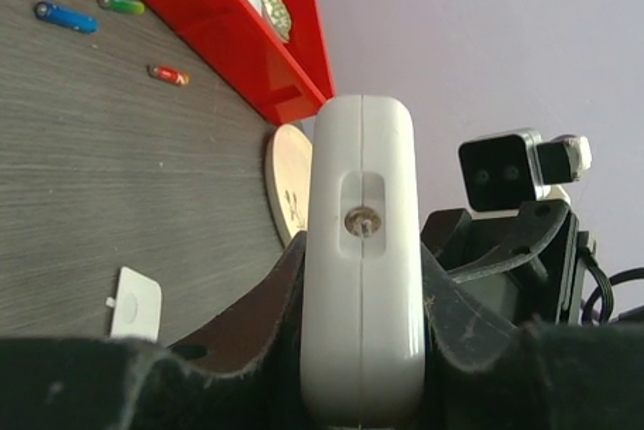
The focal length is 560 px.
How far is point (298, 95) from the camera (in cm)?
58.3
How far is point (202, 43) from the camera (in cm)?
49.5
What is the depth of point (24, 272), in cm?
26.2
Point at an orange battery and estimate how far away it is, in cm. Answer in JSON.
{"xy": [167, 74], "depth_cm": 43.7}
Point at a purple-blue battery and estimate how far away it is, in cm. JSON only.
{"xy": [51, 13], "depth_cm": 32.7}
